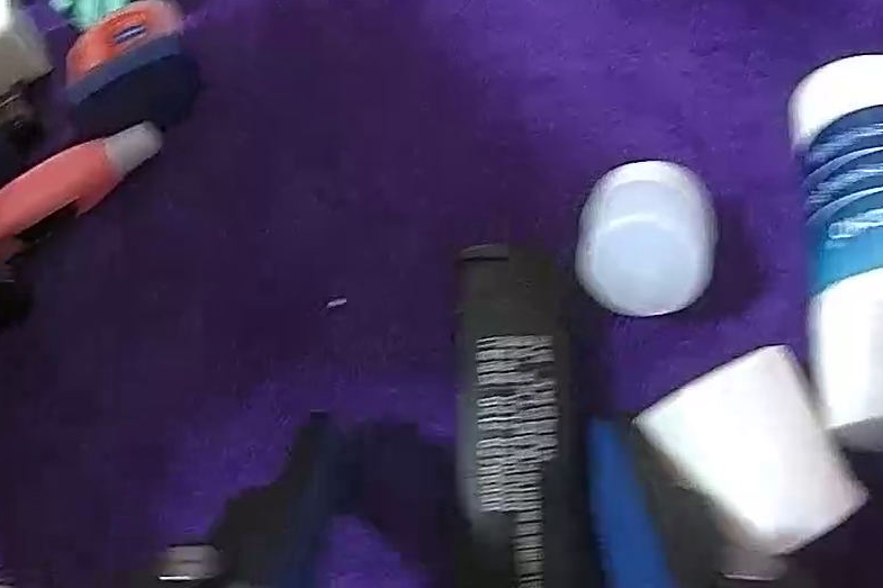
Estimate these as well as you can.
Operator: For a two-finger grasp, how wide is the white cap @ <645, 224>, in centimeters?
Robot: 2.5
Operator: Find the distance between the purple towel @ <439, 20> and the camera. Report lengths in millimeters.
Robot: 170
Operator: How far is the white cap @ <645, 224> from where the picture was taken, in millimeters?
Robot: 119
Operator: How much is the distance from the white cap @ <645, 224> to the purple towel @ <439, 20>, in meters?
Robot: 0.084
